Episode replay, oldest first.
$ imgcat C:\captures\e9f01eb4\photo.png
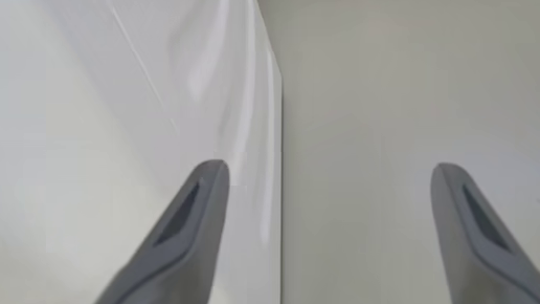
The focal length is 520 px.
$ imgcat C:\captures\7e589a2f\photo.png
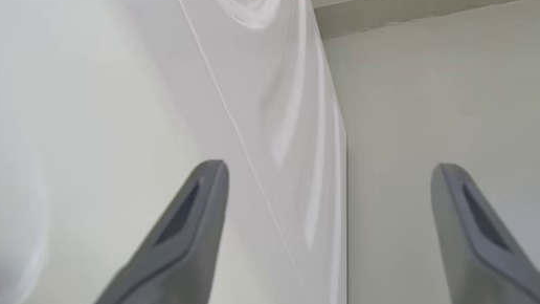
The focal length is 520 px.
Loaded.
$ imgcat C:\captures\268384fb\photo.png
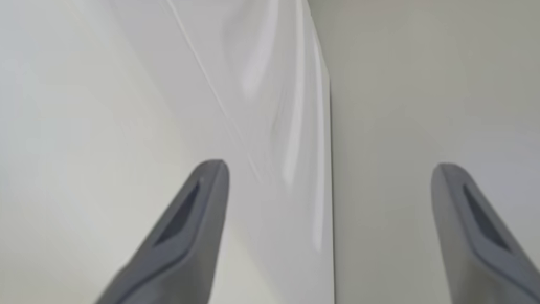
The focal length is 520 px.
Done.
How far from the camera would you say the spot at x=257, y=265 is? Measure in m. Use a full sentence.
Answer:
In this image, the depth of the spot at x=257, y=265 is roughly 0.300 metres.
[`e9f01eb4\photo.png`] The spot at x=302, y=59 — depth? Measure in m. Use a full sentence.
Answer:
In camera coordinates, the spot at x=302, y=59 has a depth of 0.792 metres.
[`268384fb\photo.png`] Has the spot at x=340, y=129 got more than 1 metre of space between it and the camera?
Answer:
No
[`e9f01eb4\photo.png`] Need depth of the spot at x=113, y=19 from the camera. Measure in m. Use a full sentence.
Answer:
From the look of it, the spot at x=113, y=19 is 0.259 metres from the camera.
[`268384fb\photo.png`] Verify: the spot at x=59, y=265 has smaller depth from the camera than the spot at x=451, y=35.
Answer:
Yes
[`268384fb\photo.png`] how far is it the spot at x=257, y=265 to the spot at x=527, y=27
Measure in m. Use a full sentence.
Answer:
A straight line from the spot at x=257, y=265 to the spot at x=527, y=27 would be 0.569 metres long.
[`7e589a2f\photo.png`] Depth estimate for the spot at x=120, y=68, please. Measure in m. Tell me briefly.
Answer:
The camera depth at the spot at x=120, y=68 is 0.216 metres.
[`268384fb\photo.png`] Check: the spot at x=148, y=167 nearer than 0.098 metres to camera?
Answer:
No
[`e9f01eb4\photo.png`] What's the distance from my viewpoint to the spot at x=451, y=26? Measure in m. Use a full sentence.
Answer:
The camera is separated from the spot at x=451, y=26 by 0.753 metres.
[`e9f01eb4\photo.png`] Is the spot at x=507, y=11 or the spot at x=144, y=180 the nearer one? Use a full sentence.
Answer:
Depth-wise, of the spot at x=507, y=11 and the spot at x=144, y=180, the nearer is the spot at x=144, y=180.
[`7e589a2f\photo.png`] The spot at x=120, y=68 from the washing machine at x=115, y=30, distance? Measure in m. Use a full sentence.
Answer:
A string stretched from the spot at x=120, y=68 to the washing machine at x=115, y=30 would measure 0.018 metres.
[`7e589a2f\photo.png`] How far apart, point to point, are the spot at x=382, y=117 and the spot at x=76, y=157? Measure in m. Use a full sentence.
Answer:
distance from the spot at x=382, y=117 to the spot at x=76, y=157 is roughly 0.592 metres
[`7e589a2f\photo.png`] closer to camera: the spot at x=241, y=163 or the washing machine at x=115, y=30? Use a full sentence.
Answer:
Between the spot at x=241, y=163 and the washing machine at x=115, y=30, the one closer to the camera is the washing machine at x=115, y=30.
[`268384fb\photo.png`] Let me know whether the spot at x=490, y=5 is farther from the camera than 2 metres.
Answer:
No
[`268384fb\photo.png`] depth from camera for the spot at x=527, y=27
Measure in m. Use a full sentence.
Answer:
The image puts the spot at x=527, y=27 at a depth of 0.669 metres.
